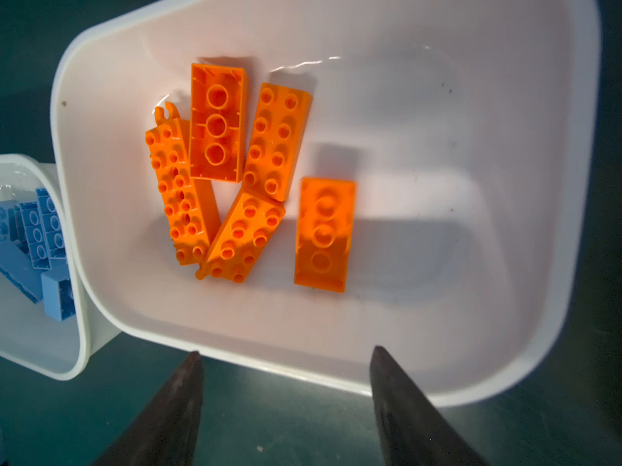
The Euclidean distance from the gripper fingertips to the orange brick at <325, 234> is 7.4 centimeters.
